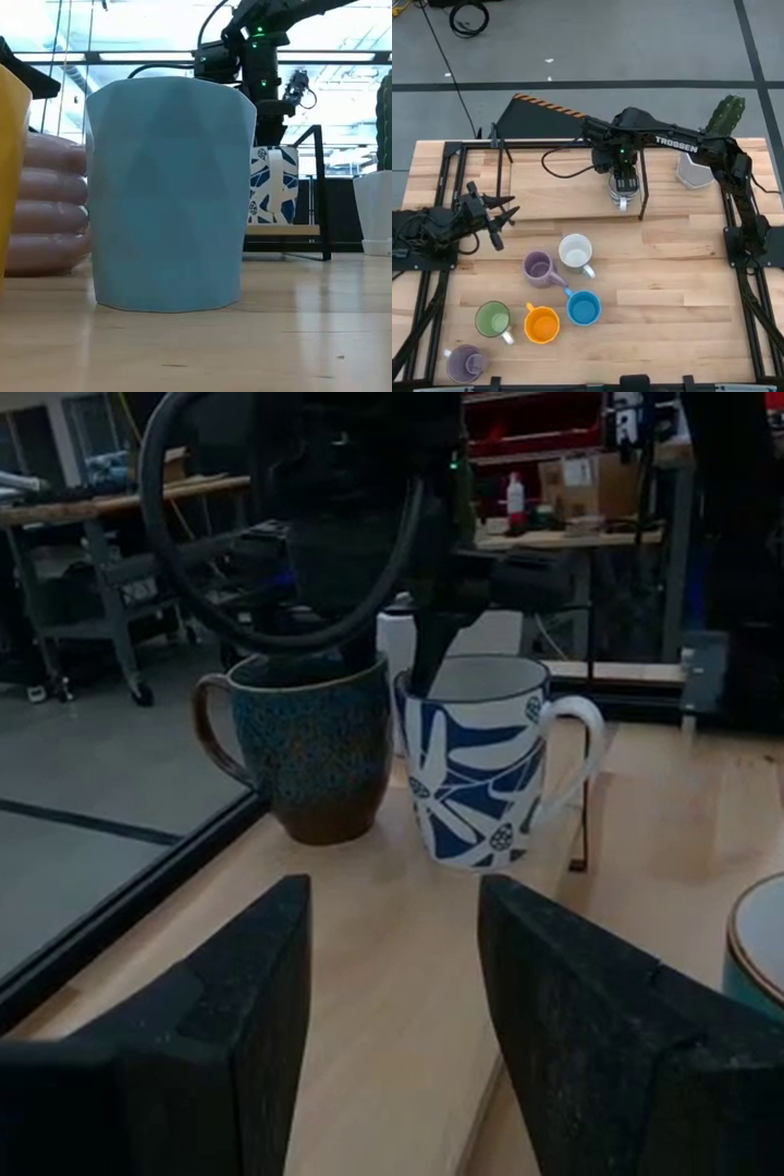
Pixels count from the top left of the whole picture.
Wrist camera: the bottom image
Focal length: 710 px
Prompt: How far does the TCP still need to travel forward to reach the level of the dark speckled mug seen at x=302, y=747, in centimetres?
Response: around 29.7cm

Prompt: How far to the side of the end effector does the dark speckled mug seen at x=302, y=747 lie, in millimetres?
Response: left: 35mm

